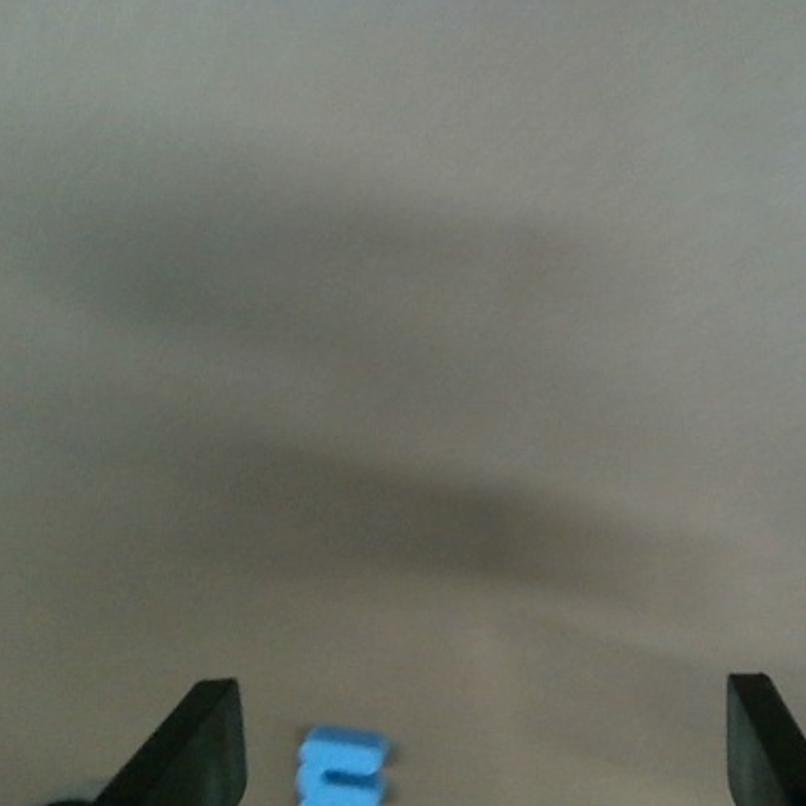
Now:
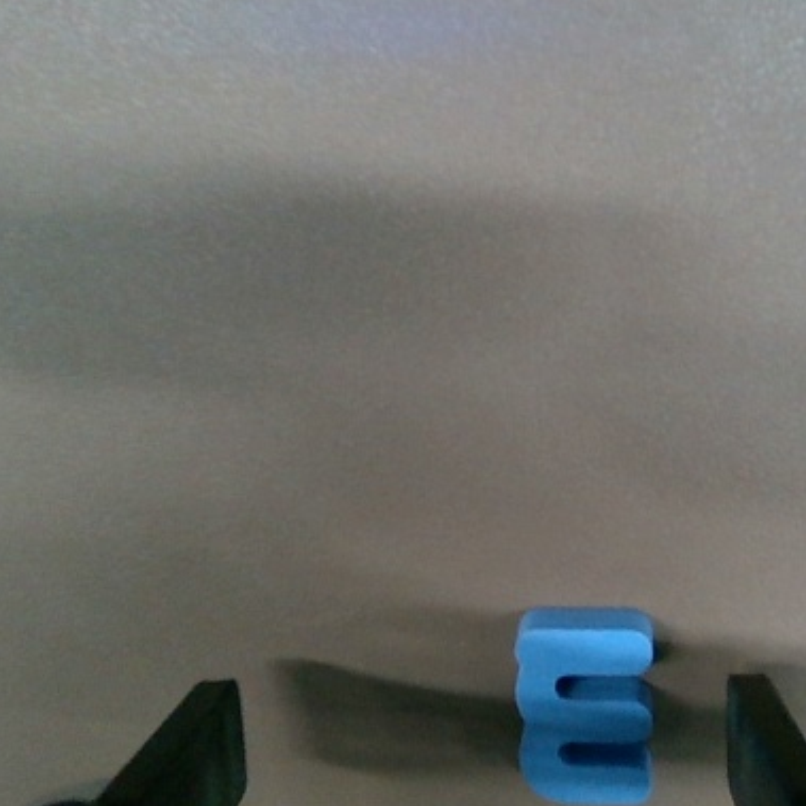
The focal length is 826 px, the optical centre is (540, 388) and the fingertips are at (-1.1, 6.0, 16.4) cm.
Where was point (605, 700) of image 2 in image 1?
[351, 786]
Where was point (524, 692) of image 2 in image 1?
[301, 778]
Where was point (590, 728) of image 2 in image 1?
out of view
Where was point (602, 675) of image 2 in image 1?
[350, 772]
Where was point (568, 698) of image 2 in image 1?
[328, 783]
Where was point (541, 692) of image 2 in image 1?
[311, 779]
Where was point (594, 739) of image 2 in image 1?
out of view
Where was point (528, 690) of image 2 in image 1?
[304, 777]
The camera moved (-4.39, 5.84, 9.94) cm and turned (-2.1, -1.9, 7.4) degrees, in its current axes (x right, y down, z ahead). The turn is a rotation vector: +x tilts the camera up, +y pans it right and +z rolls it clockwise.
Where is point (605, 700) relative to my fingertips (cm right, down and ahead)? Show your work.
In image 1: (351, 786)
Lens distortion: small
Without the rotation = (351, 786) rotated by (2.1, 1.9, -7.4) degrees = (432, 766)
Disparity in x = 432 - 605 = -173 px
Pixels from centre = 432 - 540 = -108 px
Depth = (focal length * move right - pixels from centre * move ahead) / disparity = (826 * (-4.39) - (-108) * 9.94) / (-173) = (-3626.14 - (-1073.52)) / (-173) = -2552.62 / (-173) = 14.8 cm
Right of the camera = (x - centre x) * depth / focal length = (605 - 540) * 14.8 / 826 = 1.2 cm
Down from the camera = (y - centre y) * depth / focal length = (700 - 388) * 14.8 / 826 = 5.6 cm
From the fingertips = (right, down, depth) - fingertips = (1.2, 5.6, 14.8) - (-1.1, 6.0, 16.4) = (2.3, -0.4, -1.6) cm
Would closing now pinch that exact spot? maybe
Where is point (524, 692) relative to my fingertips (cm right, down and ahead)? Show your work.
In image 1: (301, 778)
Lens distortion: small
Without the rotation = (301, 778) rotated by (2.1, 1.9, -7.4) degrees = (383, 764)
Disparity in x = 383 - 524 = -141 px
Pixels from centre = 383 - 540 = -157 px
Depth = (focal length * move right - pixels from centre * move ahead) / disparity = (826 * (-4.39) - (-157) * 9.94) / (-141) = (-3626.14 - (-1560.58)) / (-141) = -2065.56 / (-141) = 14.6 cm
Right of the camera = (x - centre x) * depth / focal length = (524 - 540) * 14.6 / 826 = -0.3 cm
Down from the camera = (y - centre y) * depth / focal length = (692 - 388) * 14.6 / 826 = 5.4 cm
From the fingertips = (right, down, depth) - fingertips = (-0.3, 5.4, 14.6) - (-1.1, 6.0, 16.4) = (0.8, -0.6, -1.8) cm
Would closing now pinch that exact spot? yes
